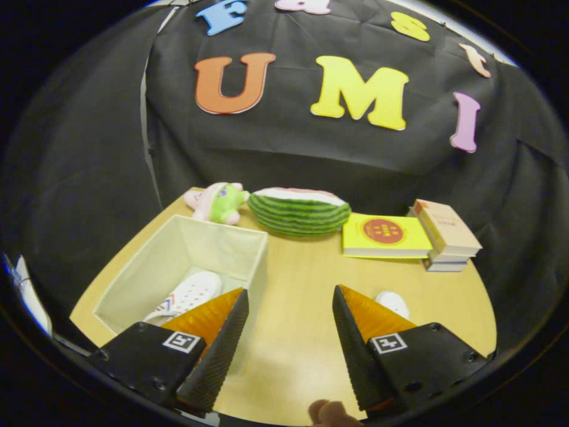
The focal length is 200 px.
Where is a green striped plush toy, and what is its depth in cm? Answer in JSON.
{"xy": [301, 213], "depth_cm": 49.8}
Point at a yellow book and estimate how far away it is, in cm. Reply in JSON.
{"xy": [380, 236], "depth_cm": 53.5}
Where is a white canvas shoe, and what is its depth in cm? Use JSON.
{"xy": [391, 300], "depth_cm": 35.0}
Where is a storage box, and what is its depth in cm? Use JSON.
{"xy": [192, 247], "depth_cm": 36.6}
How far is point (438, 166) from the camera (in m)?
0.656
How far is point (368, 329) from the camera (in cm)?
8.2
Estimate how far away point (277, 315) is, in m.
0.339
